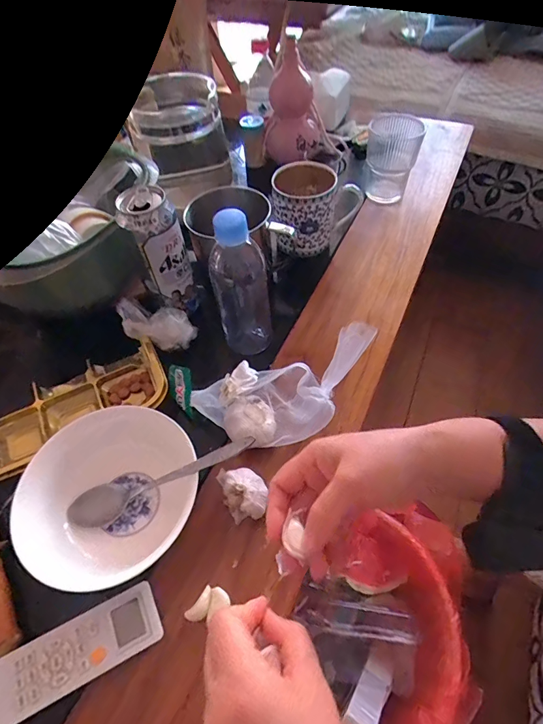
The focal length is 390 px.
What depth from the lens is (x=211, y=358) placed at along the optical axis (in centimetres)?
60.4

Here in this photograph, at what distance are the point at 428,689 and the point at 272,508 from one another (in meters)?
0.33

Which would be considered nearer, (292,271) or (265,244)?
(265,244)

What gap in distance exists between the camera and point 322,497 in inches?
10.35

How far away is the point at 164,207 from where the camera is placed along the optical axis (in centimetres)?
42.2

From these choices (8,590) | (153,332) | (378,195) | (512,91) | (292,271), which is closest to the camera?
(8,590)

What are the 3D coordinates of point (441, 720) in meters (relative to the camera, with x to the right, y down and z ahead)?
(0.161, 0.340, 0.366)

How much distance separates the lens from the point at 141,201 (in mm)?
421

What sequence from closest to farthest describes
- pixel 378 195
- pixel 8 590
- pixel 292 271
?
1. pixel 8 590
2. pixel 292 271
3. pixel 378 195

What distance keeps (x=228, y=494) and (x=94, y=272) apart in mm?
320

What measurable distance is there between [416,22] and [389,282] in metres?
1.10

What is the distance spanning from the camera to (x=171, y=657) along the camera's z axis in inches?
12.29

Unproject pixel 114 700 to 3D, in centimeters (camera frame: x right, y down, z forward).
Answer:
(-12.0, 25.8, 29.5)

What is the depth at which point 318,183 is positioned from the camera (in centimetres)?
58.9

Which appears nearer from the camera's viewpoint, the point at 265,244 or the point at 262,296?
the point at 262,296

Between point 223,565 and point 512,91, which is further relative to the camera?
point 512,91

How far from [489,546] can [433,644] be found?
0.888 feet

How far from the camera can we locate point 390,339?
1.610 ft

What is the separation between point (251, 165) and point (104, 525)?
0.70 metres

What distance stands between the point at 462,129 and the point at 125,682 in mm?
1004

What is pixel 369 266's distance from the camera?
0.60 m

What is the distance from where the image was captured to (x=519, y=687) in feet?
1.89

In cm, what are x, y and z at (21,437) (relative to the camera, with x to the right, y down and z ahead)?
(-28.5, 8.6, 44.0)
